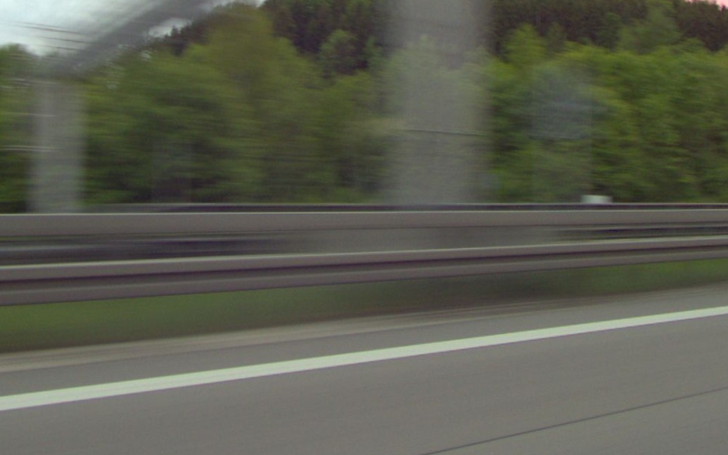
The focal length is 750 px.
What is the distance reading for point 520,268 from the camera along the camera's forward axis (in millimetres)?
9547

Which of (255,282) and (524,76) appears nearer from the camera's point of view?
(255,282)

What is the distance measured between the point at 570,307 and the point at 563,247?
81cm

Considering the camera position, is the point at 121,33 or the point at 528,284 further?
the point at 121,33

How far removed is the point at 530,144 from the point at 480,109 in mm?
5386

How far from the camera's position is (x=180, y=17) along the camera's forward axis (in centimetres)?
1737

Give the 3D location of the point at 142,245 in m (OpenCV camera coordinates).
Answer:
(-2.93, 0.24, 9.66)

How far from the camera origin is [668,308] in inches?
385

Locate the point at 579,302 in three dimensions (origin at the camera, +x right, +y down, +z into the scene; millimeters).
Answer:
(2701, 901, 10065)

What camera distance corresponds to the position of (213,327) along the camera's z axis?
304 inches

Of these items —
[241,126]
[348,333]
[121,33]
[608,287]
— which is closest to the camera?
[348,333]

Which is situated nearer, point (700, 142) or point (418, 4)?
point (418, 4)

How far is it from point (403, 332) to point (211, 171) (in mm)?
34311

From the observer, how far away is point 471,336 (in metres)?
7.49

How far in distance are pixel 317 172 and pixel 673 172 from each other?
99.3 ft

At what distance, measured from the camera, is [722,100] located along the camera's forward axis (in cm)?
7825

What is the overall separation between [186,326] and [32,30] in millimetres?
21567

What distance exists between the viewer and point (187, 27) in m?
18.2

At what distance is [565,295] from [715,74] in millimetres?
71226

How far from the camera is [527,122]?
214 feet

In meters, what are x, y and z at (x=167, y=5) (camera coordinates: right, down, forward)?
(-4.88, -5.29, 17.89)

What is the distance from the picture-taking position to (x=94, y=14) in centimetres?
2132

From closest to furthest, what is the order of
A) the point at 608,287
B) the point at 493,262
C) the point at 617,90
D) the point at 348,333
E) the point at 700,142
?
the point at 348,333 → the point at 493,262 → the point at 608,287 → the point at 617,90 → the point at 700,142
